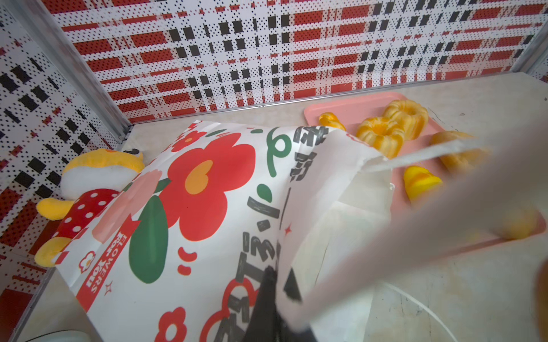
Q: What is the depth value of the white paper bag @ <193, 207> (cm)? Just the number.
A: 13.4
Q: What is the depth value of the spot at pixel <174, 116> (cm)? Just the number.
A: 55.8
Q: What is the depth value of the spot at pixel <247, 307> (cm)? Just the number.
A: 9.7
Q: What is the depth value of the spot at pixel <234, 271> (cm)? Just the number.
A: 10.8
